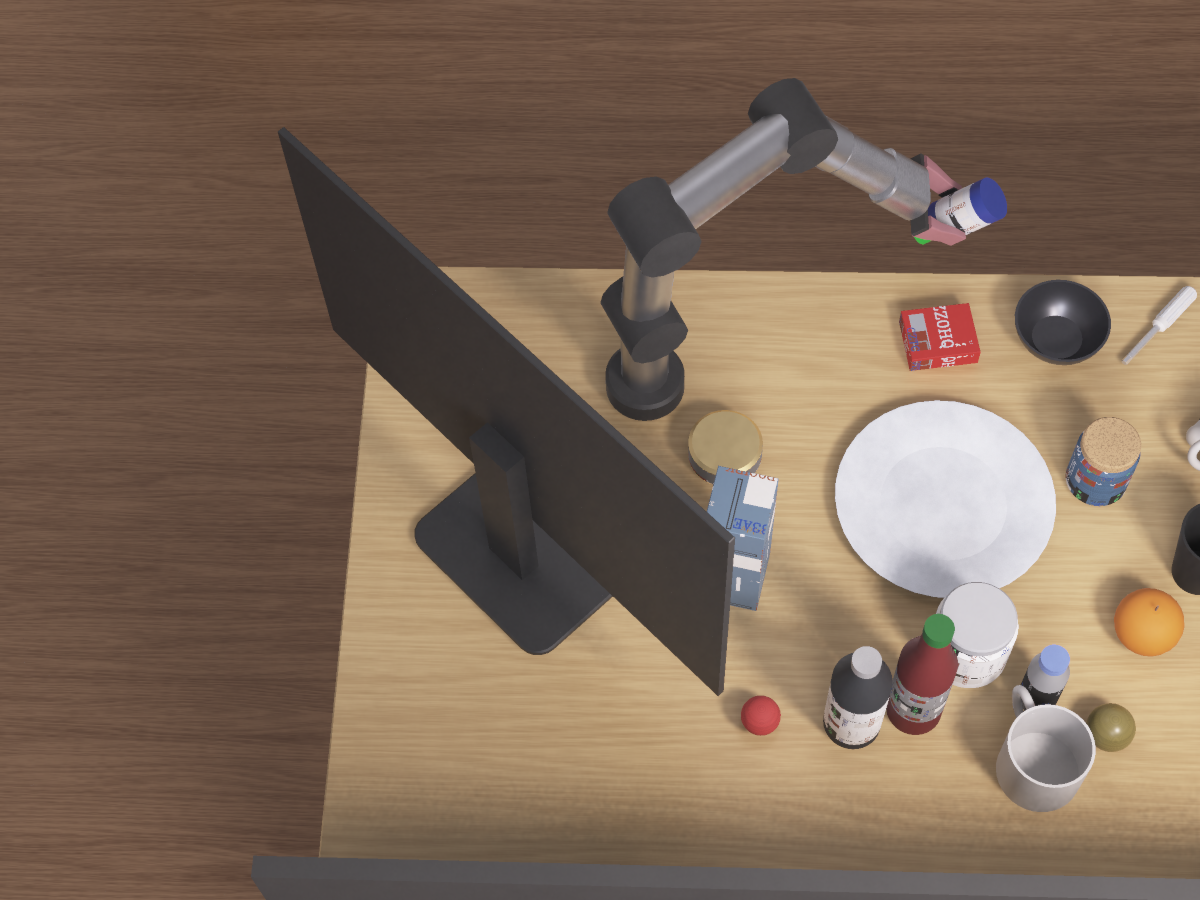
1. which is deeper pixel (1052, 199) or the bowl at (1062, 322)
Pixel (1052, 199)
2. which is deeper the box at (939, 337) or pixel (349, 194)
The box at (939, 337)
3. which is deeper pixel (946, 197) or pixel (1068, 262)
Pixel (1068, 262)
